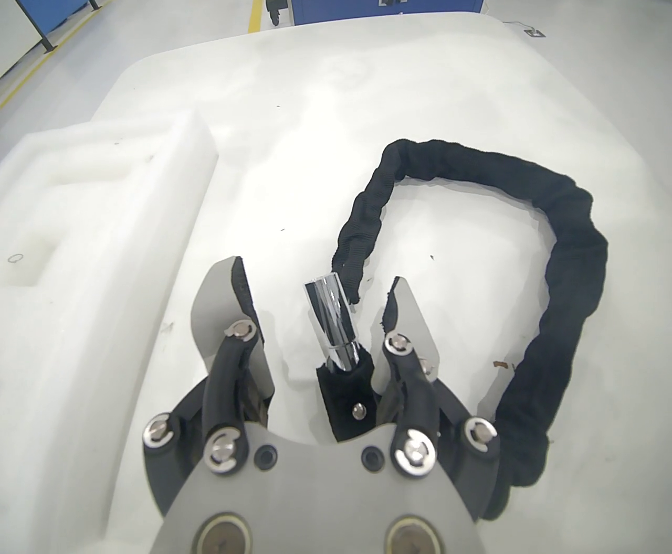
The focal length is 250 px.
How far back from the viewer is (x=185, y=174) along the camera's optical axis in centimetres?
19.6

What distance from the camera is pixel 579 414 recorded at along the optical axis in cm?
12.1

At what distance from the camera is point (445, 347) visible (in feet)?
0.470

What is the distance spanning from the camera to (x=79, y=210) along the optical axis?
18.1 cm

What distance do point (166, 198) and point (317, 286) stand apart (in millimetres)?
139

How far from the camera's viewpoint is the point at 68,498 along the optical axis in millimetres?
98

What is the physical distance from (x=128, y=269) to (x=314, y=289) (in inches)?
4.63

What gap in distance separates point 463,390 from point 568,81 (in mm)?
381

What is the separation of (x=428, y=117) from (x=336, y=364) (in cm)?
25.9

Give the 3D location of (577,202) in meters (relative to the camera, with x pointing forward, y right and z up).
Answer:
(0.150, 0.164, 0.051)

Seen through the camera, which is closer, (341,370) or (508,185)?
(341,370)

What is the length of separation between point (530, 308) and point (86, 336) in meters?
0.256

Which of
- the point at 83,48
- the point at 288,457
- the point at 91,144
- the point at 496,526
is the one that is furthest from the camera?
the point at 83,48

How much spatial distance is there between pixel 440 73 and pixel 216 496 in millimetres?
404

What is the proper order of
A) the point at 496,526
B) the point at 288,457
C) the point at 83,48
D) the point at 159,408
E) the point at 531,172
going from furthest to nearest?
the point at 83,48, the point at 531,172, the point at 159,408, the point at 496,526, the point at 288,457

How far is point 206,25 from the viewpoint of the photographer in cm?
198.1

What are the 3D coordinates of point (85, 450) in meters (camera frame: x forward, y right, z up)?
(0.111, -0.115, -0.082)

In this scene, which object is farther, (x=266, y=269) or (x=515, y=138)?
(x=515, y=138)

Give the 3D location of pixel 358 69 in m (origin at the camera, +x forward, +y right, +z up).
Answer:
(0.298, 0.046, 0.261)

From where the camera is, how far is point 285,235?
19.2cm

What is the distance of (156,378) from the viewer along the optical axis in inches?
5.97

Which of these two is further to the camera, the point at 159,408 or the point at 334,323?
the point at 159,408

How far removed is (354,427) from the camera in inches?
4.36
